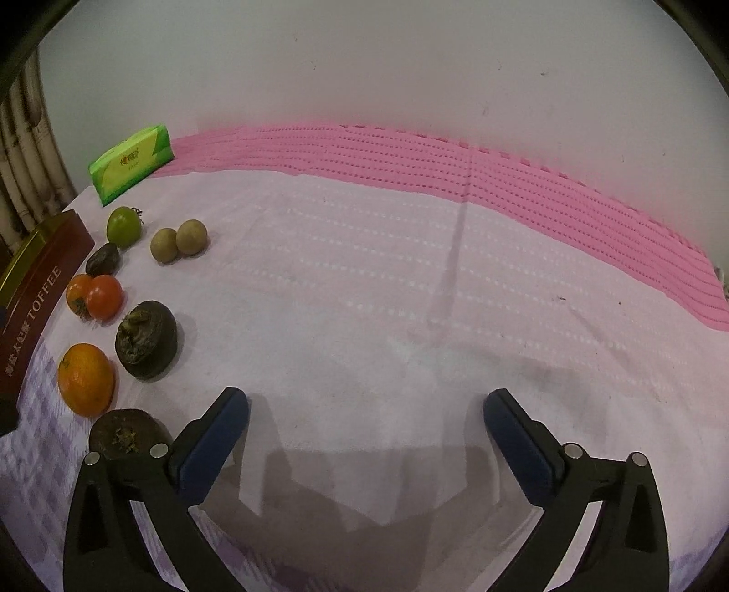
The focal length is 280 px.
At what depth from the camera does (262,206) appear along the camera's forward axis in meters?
0.198

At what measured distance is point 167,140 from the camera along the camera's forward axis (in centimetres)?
27.7

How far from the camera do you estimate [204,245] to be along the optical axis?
167 millimetres

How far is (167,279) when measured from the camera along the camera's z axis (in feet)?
0.507

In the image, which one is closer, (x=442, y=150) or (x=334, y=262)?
(x=334, y=262)

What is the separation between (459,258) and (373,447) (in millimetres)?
116

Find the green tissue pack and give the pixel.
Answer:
(132,162)

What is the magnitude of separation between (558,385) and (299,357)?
12.5 cm

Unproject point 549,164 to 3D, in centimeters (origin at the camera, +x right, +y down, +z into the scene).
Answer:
(22.3, -17.4, 25.2)

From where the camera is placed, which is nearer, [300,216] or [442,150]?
[300,216]

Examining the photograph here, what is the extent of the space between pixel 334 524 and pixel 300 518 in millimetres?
13

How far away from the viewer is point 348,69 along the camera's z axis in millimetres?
245

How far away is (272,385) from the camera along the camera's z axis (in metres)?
0.115

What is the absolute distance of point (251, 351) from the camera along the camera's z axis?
12.4 centimetres

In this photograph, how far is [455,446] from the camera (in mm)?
98

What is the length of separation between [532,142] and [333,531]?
1.253 feet

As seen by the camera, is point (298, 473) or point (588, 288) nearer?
point (298, 473)

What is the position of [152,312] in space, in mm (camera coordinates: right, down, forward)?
(-106, 2, 111)
